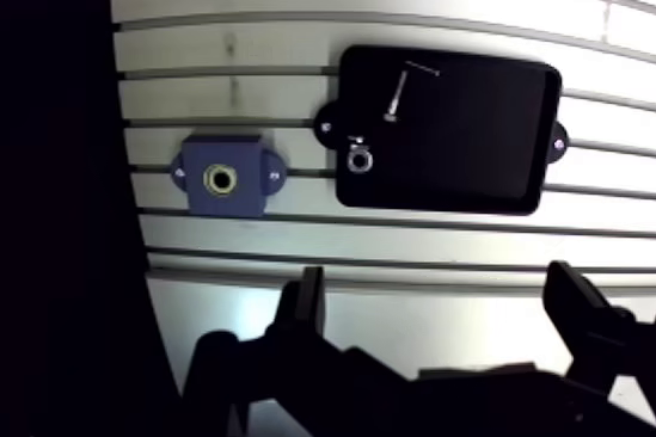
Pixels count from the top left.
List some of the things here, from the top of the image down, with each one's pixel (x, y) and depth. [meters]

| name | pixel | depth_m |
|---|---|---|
| black tray | [420, 129] | 0.410 |
| brass ring | [219, 179] | 0.423 |

